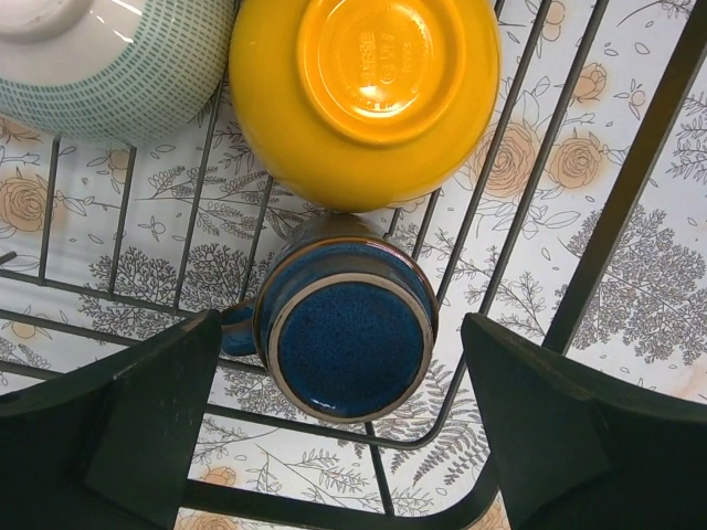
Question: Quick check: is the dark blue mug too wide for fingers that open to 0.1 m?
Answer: no

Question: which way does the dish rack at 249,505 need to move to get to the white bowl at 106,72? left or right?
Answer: left

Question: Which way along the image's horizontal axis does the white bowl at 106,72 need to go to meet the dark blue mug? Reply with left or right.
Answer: right

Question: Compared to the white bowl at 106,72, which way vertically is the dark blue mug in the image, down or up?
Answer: down

